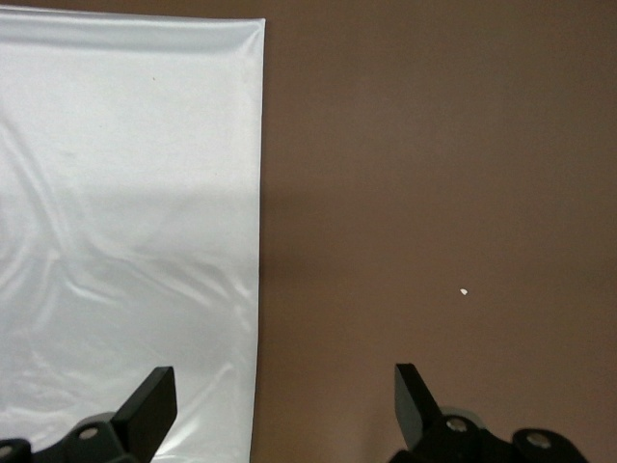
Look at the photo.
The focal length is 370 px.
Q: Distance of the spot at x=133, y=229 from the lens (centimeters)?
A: 54.2 centimeters
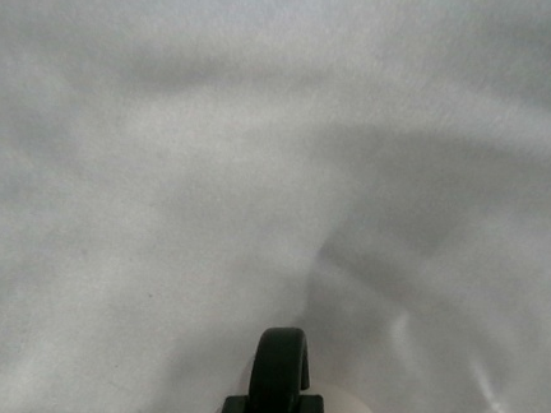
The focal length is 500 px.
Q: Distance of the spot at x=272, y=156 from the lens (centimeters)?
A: 20.9 centimeters
